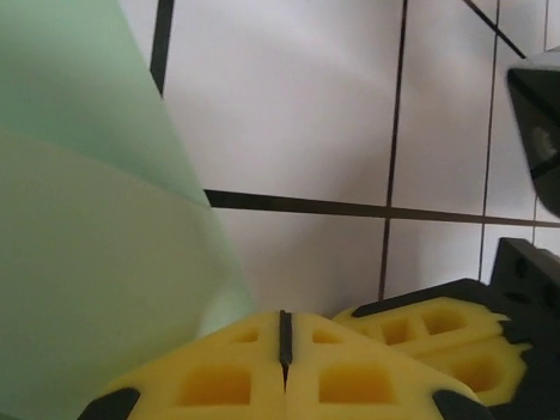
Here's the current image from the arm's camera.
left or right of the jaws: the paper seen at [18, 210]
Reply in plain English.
To line up with the paper seen at [18, 210], the gripper must shift left.
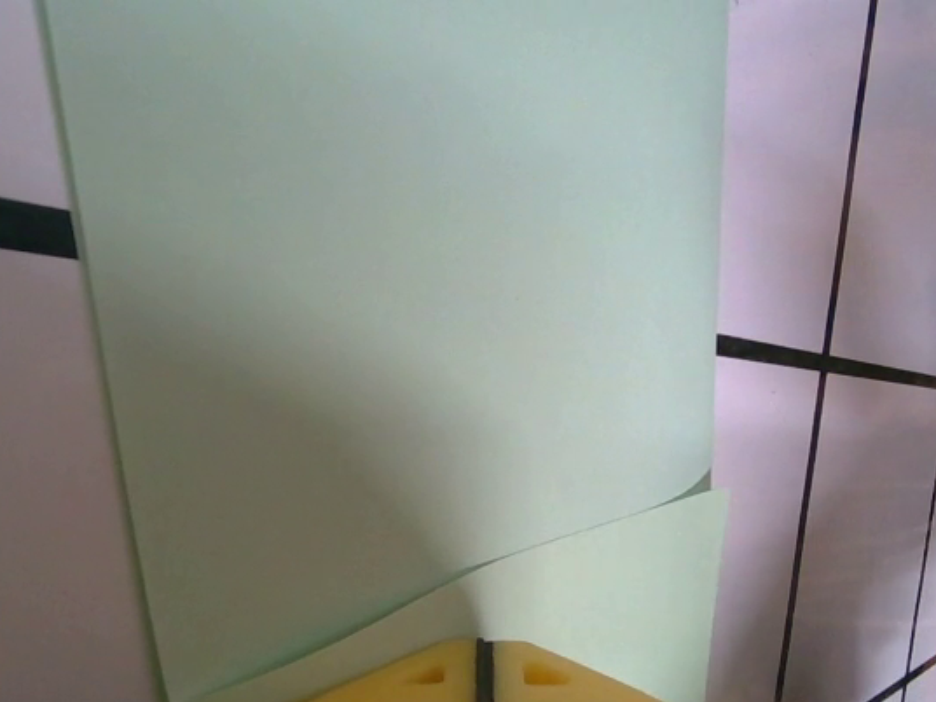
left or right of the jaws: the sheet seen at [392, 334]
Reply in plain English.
To line up with the sheet seen at [392, 334], the gripper must shift left.
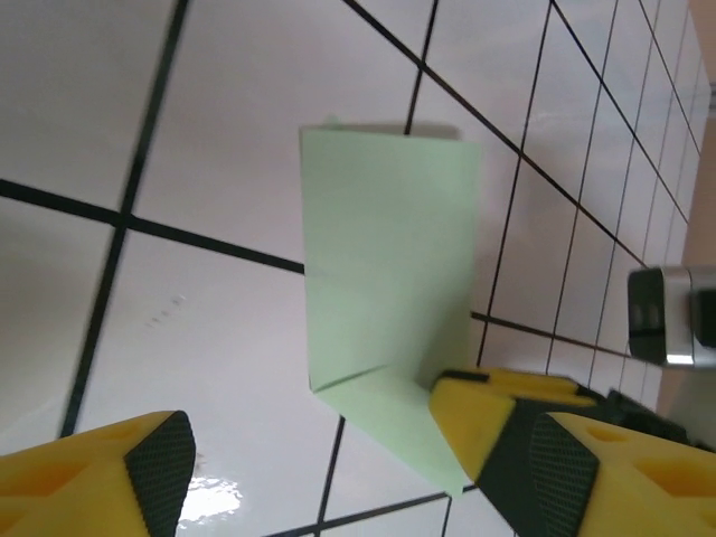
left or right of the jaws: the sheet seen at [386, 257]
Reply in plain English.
To line up with the sheet seen at [386, 257], the gripper must shift right.
